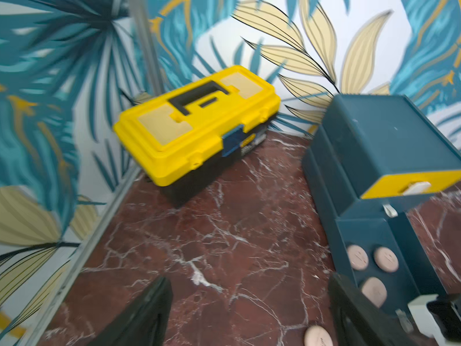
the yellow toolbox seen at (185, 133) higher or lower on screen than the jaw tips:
higher
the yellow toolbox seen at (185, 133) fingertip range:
31.5 centimeters
